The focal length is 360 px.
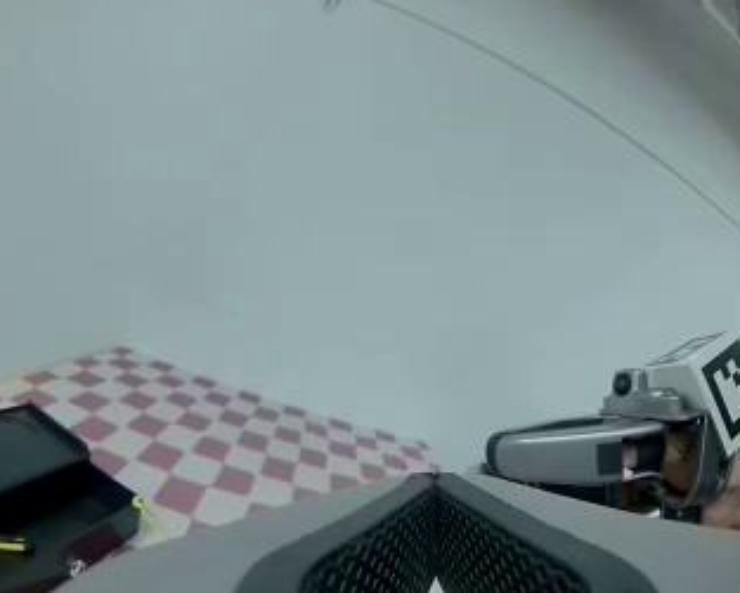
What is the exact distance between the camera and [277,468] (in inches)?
26.96

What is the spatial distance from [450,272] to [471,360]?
0.294 meters

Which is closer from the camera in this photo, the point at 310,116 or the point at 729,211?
the point at 310,116

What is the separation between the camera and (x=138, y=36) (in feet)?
3.224

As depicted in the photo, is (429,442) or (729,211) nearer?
(429,442)

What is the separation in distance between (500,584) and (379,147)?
1.126 metres

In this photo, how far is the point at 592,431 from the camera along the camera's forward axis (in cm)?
17.2

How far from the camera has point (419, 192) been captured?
3.533 ft

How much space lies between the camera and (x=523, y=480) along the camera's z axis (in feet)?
0.578

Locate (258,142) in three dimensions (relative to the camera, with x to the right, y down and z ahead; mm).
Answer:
(-344, -460, 1032)

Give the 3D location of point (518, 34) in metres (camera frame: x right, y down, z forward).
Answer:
(0.532, -1.013, 1.097)

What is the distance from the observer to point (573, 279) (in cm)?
113.4

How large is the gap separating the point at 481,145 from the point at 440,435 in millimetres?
979

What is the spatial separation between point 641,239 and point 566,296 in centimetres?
45.4

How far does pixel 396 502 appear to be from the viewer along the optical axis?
0.307 ft

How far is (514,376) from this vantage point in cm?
112.4

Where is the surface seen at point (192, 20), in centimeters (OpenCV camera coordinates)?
(-63.3, -92.1, 99.8)

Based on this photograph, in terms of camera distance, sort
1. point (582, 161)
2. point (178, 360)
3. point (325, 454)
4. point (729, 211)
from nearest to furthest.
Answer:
point (325, 454), point (178, 360), point (582, 161), point (729, 211)

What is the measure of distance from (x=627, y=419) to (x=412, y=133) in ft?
3.507

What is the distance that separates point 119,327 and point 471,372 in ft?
3.644

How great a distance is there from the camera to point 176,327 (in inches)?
40.47

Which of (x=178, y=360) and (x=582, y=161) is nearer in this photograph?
(x=178, y=360)

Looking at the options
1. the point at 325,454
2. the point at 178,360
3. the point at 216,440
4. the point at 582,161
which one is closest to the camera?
the point at 216,440
